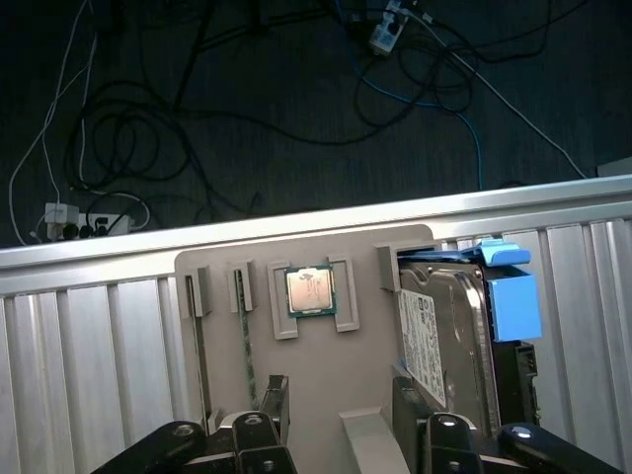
how far away is the disk at pixel column 448, row 336 from the camera in this shot
Answer: Looks like 7.8 inches.
Check which of pixel column 83, row 45 and the memory stick at pixel column 244, row 340 is farther from the camera.
Answer: pixel column 83, row 45
What's the straight distance from the processor chip at pixel column 309, row 291 over to the disk at pixel column 448, row 336?
Answer: Best guess: 4.9 inches.
Give me the depth of the grey parts tray at pixel column 227, row 273.
Answer: Depth: 12.1 inches.
Am I right that the processor chip at pixel column 309, row 291 is closer to the camera than pixel column 342, row 126, or not?
Answer: Yes.
